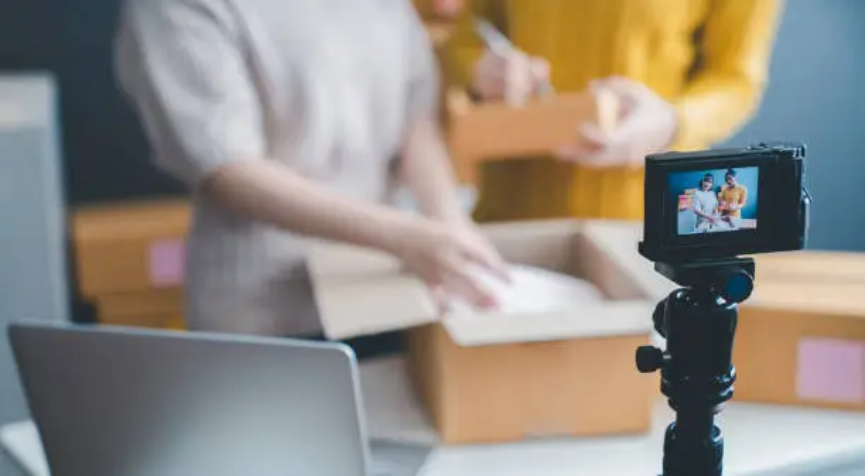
the camera near (x=725, y=204) max extent = 0.4 feet.
farthest of the camera near (x=725, y=204) and the pen near (x=503, y=47) = The pen.
the camera near (x=725, y=204) to the pen near (x=503, y=47) dist = 2.2 feet.
